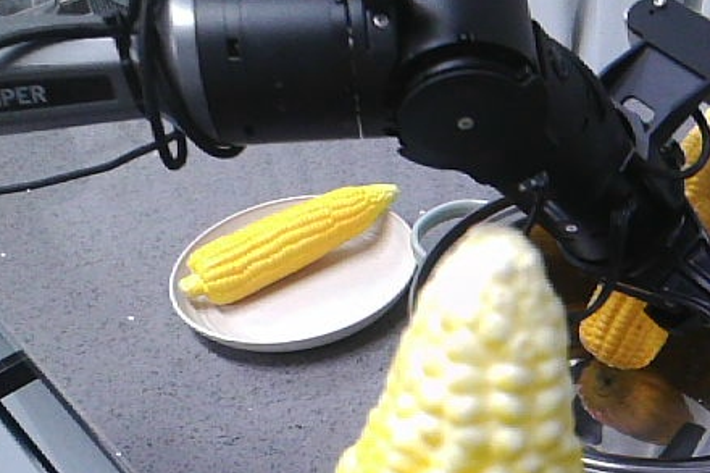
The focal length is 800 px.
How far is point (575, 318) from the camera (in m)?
0.483
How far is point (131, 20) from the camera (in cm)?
28.7
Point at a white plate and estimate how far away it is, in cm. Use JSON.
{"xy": [333, 297], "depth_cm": 63.7}
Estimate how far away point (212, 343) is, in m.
0.608
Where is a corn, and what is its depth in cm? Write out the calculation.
Pixel: (247, 260)
Endpoints: (183, 289), (396, 193)
Size in pixels = √((396 - 183)² + (289 - 193)²) = 234 px
True size ≈ 19.0 cm
Depth = focal length × true size / size in pixels = 800 × 19.0 / 234 = 65.0 cm
